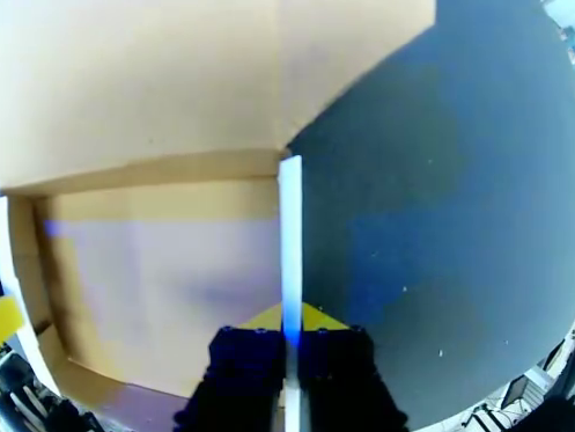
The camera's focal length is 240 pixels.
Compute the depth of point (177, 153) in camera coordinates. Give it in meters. Around 0.106 meters.
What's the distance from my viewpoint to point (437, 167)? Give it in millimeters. Around 109 millimeters.
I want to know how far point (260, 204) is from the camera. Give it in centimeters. Around 10.8 centimeters.
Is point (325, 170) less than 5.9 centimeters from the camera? No.
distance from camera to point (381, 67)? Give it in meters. Around 0.105 meters.
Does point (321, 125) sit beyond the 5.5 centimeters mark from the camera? Yes.
